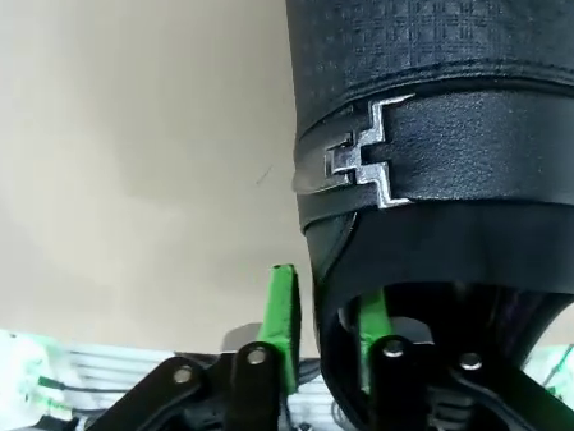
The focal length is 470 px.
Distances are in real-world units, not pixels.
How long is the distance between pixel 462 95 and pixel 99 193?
0.18 metres

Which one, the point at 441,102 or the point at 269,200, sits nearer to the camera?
the point at 441,102

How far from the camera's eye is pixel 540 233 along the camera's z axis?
0.279 feet

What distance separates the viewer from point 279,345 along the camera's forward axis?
109 millimetres

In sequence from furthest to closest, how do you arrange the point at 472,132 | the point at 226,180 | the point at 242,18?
the point at 226,180 → the point at 242,18 → the point at 472,132

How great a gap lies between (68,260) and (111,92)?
110mm

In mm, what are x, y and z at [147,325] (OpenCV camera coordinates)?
(-82, 65, 262)

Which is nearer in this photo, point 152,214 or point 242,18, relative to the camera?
point 242,18

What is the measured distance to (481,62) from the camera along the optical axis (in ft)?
0.28

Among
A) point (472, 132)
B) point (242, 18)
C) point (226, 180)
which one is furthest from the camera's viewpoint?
point (226, 180)

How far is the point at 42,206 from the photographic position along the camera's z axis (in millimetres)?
222

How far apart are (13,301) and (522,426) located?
0.31m

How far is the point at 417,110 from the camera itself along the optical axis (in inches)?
3.49

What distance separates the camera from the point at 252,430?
0.273ft

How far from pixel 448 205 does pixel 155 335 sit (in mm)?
222

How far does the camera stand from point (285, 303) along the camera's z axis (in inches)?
4.92

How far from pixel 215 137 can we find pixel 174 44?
0.134 ft

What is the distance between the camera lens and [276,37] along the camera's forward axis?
157 millimetres

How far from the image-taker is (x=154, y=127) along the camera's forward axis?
0.18 metres

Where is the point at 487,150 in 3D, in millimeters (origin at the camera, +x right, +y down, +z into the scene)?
(39, -12, 83)

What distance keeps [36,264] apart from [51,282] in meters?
0.01

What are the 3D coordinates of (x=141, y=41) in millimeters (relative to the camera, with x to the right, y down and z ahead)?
(-56, -66, 164)
